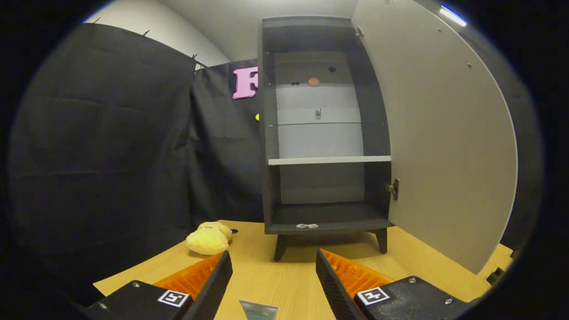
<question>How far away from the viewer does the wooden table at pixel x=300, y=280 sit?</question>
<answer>340 millimetres</answer>
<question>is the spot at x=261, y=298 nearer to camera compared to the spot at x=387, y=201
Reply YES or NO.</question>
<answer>YES</answer>
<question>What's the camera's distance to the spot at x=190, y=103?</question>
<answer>1123 millimetres</answer>
